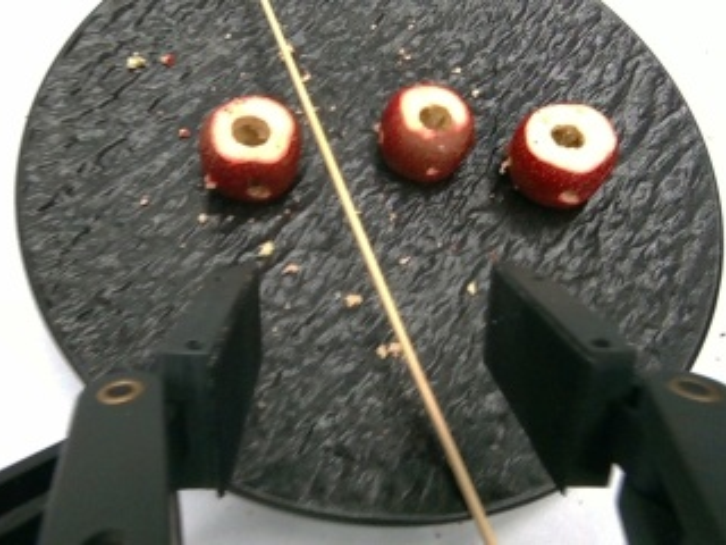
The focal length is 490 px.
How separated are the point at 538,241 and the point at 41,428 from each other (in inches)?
6.05

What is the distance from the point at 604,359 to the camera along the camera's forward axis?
0.233 ft

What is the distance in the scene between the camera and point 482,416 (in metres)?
0.128

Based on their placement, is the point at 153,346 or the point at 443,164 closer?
the point at 153,346

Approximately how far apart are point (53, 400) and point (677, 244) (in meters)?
0.185

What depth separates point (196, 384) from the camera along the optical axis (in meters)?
0.067

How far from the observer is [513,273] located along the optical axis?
0.310 ft

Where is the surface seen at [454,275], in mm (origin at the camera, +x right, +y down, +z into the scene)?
(27, 1, 150)

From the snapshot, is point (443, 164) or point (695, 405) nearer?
point (695, 405)

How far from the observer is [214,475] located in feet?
0.230

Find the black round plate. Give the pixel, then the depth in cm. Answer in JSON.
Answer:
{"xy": [638, 282], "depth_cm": 14.8}

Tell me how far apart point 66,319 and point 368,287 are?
0.081 meters

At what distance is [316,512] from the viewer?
108 mm

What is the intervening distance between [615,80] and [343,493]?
0.161m

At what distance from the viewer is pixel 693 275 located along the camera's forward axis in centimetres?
14.7

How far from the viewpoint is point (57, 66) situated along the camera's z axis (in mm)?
144

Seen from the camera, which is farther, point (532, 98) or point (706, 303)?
point (532, 98)

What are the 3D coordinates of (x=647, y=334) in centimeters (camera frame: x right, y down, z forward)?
(7.7, 1.7, 14.0)
